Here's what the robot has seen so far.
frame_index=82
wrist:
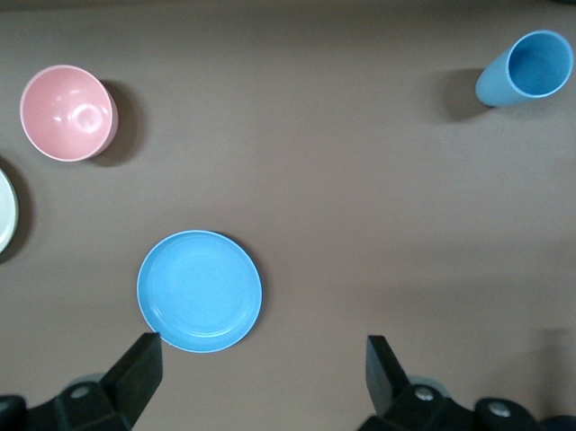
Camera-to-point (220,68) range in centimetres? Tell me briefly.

Estimated at 53.1 cm.

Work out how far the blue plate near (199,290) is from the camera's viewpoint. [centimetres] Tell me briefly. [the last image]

Maybe 56.3 cm.

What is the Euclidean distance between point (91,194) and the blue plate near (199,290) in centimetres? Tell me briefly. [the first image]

Around 23.3 cm.

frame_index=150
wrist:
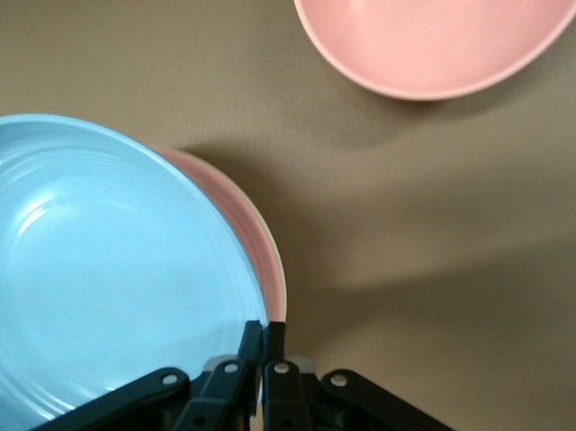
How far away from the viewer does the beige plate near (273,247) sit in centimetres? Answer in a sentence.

It's about 21.0 cm away.

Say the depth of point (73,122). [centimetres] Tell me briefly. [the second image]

Somewhere near 15.7 cm.

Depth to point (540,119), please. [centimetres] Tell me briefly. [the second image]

Looks like 20.3 cm.

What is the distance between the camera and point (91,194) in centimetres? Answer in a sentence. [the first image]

The camera is 55.8 cm from point (91,194).

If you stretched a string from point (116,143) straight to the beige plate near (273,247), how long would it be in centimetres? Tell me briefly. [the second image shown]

roughly 10.1 cm

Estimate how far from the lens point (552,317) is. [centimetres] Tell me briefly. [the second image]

Roughly 21.3 cm.

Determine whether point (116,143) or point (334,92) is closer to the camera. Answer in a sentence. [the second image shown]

Point (116,143) is the nearer one.

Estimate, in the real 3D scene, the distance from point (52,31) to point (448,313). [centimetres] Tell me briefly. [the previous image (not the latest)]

Roughly 76.4 cm.

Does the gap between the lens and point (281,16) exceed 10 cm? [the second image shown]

Yes

